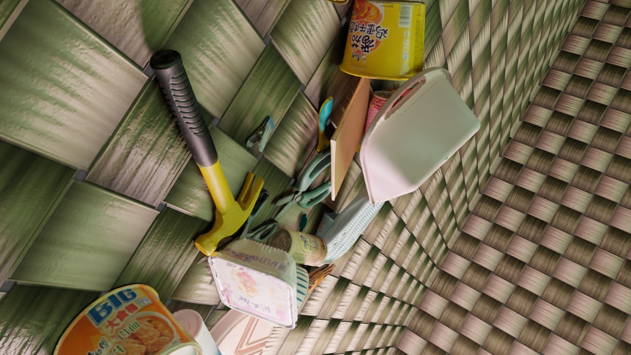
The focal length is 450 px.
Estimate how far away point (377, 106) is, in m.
0.856
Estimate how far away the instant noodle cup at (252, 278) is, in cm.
71.1
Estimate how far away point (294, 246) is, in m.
0.811
